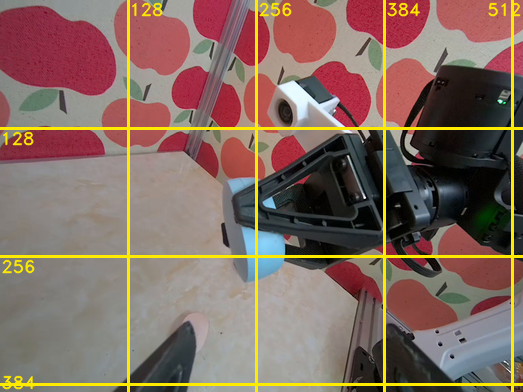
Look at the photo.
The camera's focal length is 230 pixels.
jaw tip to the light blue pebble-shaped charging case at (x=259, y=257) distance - 1.9 inches
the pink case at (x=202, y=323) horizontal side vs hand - Left
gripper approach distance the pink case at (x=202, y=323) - 7.0 inches
